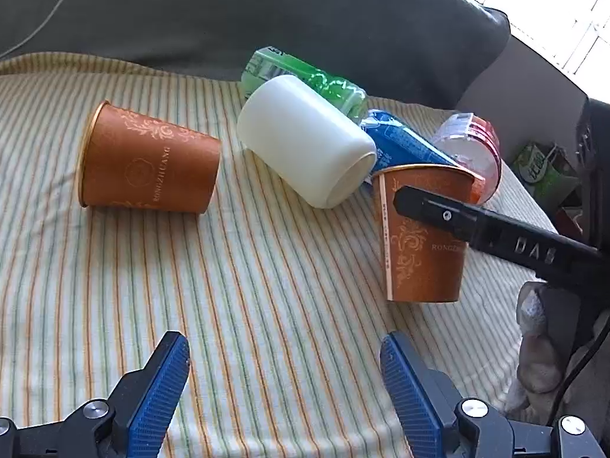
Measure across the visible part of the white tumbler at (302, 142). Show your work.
Real size: about 6.6 cm
Endpoints: (277, 173), (333, 107)
Apparent size = sqrt((333 - 277)^2 + (173 - 107)^2) = 87 px
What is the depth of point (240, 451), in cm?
15.7
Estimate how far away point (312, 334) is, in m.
0.213
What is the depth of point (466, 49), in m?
0.465
